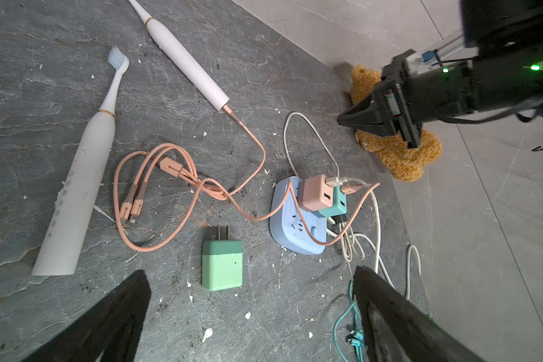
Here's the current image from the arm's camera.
Moving the blue power strip located at (288, 230) toward the toothbrush located at (76, 196): is that a move to the left or to the right in this view?
Answer:
left
To end up at the teal adapter located at (338, 209), should the toothbrush located at (76, 196) be nudged left or right?
Answer:
right
The toothbrush located at (76, 196) is where the blue power strip located at (288, 230) needs to go. Does it have to move closer to the camera or farther from the camera?
Answer:
closer
To reach the teal adapter located at (338, 209), which is stationary, would the toothbrush located at (76, 196) move closer to the camera or farther from the camera?
Answer:
farther
